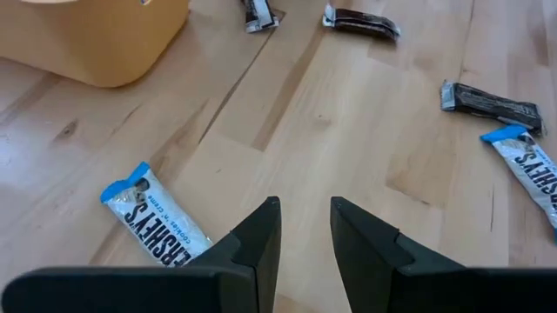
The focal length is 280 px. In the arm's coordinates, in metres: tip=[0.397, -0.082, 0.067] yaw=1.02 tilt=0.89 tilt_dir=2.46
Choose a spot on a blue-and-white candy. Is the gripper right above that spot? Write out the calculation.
Blue-and-white candy: at (157, 228)
Spot straight below the gripper: (279, 248)
Gap right in the picture ~ -0.071 m
Gap up in the picture ~ 0.006 m
Picture right, in the arm's axes = (cos(yaw), sin(yaw)) = (cos(1.02), sin(1.02)) = (0.523, 0.852)
Picture up, in the arm's axes = (-sin(yaw), cos(yaw)) = (-0.852, 0.523)
Move = gap right * picture right + gap up * picture up = -0.071 * (0.523, 0.852) + 0.006 * (-0.852, 0.523) = (-0.042, -0.057) m
New position = tip + move = (0.397, -0.082) + (-0.042, -0.057) = (0.355, -0.139) m
Distance to move = sqrt((-0.042)**2 + (-0.057)**2) = 0.071 m
Lined up (within 0.02 m)? 0.071 >= 0.02, so no
